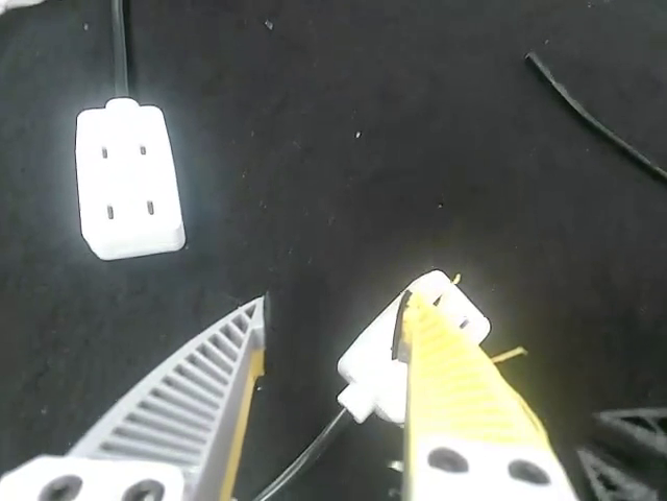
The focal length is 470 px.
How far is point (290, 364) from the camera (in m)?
0.174
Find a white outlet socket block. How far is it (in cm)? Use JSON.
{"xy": [126, 172], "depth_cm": 15.9}
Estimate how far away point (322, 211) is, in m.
0.202
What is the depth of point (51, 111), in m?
0.184
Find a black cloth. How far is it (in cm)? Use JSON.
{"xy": [471, 176], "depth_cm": 22.5}
